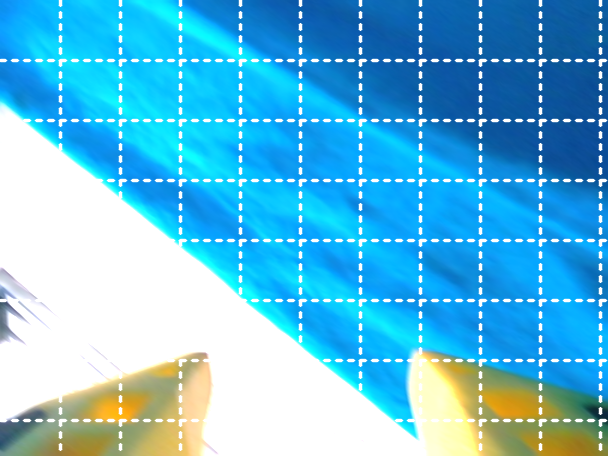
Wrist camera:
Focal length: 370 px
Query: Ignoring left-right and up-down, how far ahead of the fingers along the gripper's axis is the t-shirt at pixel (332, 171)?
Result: about 0.042 m
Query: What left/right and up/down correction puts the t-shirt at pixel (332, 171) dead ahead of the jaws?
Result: right: 0.007 m and up: 0.038 m
